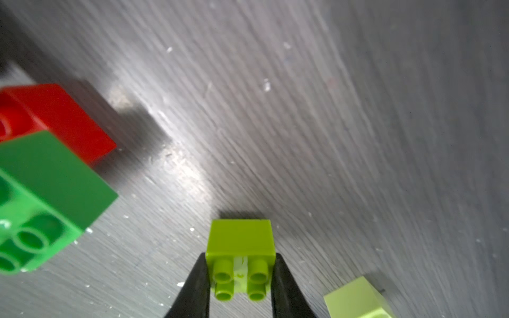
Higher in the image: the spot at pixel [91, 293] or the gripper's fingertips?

The gripper's fingertips.

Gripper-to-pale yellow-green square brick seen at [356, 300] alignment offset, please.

Right 7.1 cm, down 4.0 cm.

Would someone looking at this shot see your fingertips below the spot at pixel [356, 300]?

No.

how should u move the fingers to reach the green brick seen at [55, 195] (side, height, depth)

Left 6.0 cm, up 5.4 cm, back 1.8 cm.

